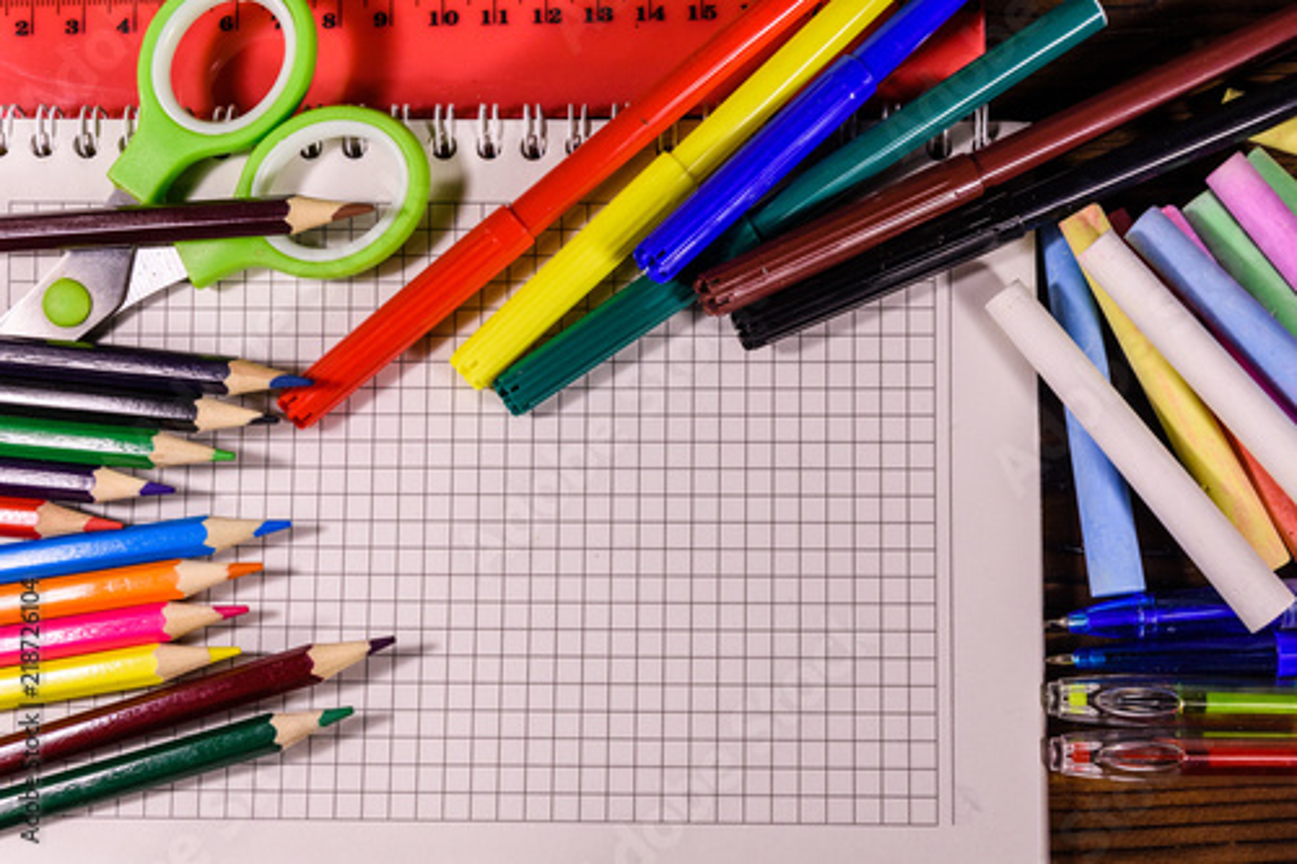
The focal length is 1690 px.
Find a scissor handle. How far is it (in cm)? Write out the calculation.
Pixel: (325, 258)
Opposite edges: (190, 273), (421, 146)
Apparent size = √((421 − 190)² + (273 − 146)²) = 264 px
Real size ≈ 4.9 cm
Depth = focal length × real size / apparent size = 1690 × 4.9 / 264 = 31.4 cm
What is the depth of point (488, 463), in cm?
32.4
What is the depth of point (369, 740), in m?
0.320
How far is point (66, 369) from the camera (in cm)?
31.2
